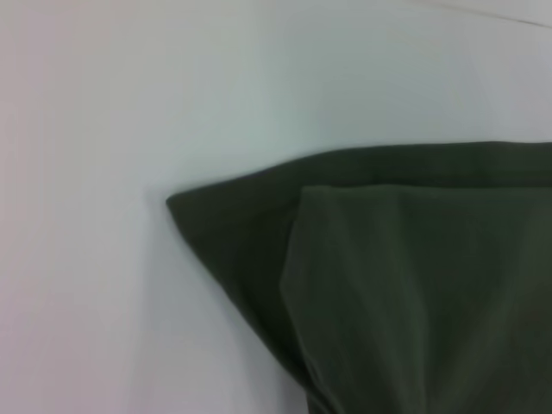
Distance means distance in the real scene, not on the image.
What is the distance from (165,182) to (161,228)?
2.2 centimetres

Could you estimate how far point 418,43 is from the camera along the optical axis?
0.320m

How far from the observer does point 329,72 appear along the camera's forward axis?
0.288 m

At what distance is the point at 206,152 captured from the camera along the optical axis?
0.246 meters

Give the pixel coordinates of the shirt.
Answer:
(414,285)

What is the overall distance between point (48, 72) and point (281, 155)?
0.111m

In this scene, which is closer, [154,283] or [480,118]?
[154,283]

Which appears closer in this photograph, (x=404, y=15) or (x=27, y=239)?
(x=27, y=239)

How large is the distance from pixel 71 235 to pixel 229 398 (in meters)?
0.091

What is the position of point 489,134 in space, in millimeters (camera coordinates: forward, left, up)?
(312, -129, 45)

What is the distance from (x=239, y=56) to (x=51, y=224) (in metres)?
0.126

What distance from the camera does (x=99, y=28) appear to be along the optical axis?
250mm

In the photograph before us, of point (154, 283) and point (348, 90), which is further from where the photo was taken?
point (348, 90)

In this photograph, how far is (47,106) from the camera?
0.748ft

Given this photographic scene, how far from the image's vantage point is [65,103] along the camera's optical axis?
0.231m

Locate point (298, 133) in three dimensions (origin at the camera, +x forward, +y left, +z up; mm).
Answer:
(266, -15, 39)

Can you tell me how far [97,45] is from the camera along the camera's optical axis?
24.6 cm

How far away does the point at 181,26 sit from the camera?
0.266 metres
